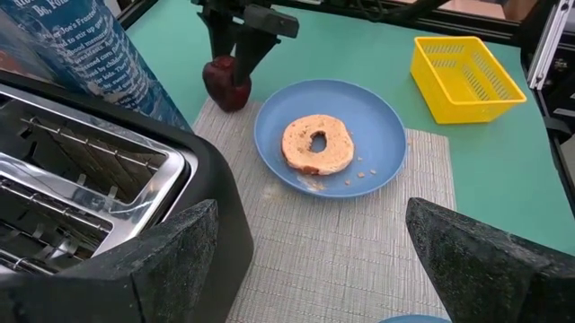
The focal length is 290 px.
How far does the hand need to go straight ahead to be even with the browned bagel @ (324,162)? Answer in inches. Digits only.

9

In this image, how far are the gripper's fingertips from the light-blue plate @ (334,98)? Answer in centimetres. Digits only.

35

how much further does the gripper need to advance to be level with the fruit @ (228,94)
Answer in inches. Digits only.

12

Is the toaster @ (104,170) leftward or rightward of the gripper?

left

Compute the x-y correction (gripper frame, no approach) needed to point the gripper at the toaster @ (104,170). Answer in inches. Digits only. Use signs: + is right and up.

(-6, -1)

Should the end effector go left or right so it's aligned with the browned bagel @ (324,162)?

right

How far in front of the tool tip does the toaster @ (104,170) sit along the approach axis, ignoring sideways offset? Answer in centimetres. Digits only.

10

